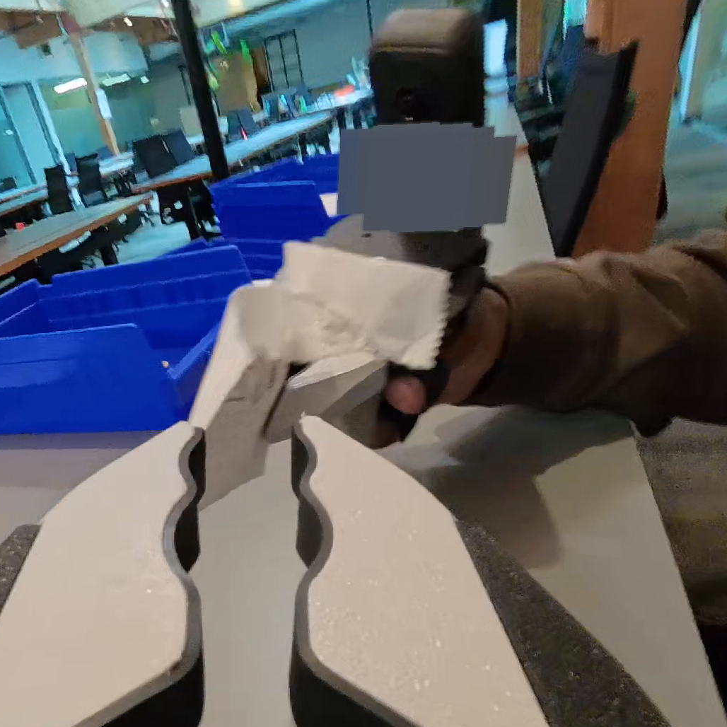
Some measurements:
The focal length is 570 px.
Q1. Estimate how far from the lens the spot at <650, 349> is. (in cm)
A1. 36.6 cm

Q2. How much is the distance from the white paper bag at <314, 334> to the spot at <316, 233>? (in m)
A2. 0.732 m

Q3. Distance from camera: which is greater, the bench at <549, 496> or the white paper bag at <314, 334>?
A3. The bench

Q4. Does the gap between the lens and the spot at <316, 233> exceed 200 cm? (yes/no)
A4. No

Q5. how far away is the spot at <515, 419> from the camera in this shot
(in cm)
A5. 41.7 cm

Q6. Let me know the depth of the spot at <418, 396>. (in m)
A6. 0.248 m

